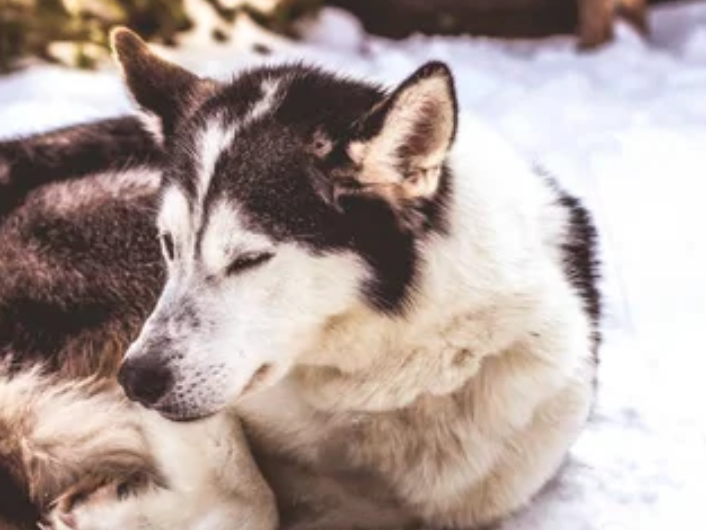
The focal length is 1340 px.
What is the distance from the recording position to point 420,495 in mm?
2839

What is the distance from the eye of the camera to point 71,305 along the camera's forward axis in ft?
9.80

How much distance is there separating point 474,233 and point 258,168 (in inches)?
18.1

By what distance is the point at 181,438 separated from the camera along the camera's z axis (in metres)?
2.71

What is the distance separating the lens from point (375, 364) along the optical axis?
8.87 feet

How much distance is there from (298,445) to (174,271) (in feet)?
1.68

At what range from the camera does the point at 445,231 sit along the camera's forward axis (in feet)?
8.73

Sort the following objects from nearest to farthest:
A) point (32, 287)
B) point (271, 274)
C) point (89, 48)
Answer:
point (271, 274), point (32, 287), point (89, 48)

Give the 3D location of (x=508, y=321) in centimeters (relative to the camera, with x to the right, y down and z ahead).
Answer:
(32, 12, 275)

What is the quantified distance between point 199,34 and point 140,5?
0.33 meters

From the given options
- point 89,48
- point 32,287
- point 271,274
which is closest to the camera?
point 271,274

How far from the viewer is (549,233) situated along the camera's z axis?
2.97 m

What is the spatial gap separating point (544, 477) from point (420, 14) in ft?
15.2

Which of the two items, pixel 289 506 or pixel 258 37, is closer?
pixel 289 506

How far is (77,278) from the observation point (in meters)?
3.02

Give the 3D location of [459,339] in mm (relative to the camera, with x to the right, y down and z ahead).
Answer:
(214, 150, 2713)

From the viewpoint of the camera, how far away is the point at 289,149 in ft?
8.59

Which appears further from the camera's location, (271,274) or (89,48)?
(89,48)

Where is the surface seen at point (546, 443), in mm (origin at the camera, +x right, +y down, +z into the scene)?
(420, 386, 2922)

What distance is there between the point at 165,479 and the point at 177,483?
33mm

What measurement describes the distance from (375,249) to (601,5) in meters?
4.38

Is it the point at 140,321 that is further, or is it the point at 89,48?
the point at 89,48

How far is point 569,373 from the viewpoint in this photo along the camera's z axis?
2.87 metres
